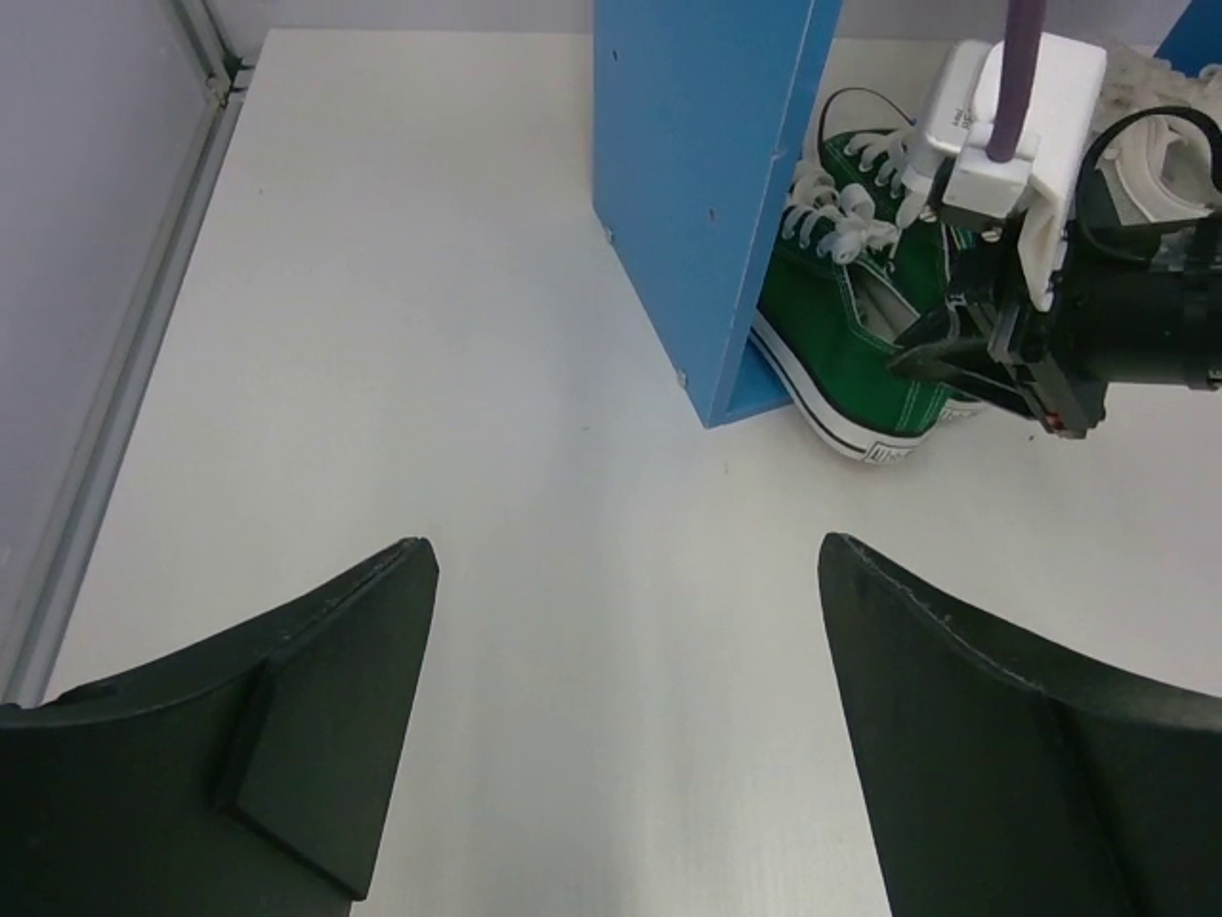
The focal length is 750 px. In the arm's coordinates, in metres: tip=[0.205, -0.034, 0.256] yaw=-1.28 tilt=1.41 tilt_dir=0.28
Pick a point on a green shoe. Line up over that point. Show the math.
Green shoe: at (829, 352)
Spot straight below the gripper: (609, 759)
Gap right in the image: about 0.114 m
Gap up in the image: about 0.197 m
Image right, in the arm's axes = (cos(yaw), sin(yaw)) = (cos(-1.28), sin(-1.28)) = (0.287, -0.958)
Image up, in the arm's axes = (-sin(yaw), cos(yaw)) = (0.958, 0.287)
Move = gap right * image right + gap up * image up = 0.114 * (0.287, -0.958) + 0.197 * (0.958, 0.287) = (0.221, -0.053) m
Goal = tip + move = (0.205, -0.034) + (0.221, -0.053) = (0.426, -0.087) m
Distance to move = sqrt(0.221^2 + (-0.053)^2) = 0.227 m
Lined up before moving (within 0.02 m)? 0.227 >= 0.02, so no
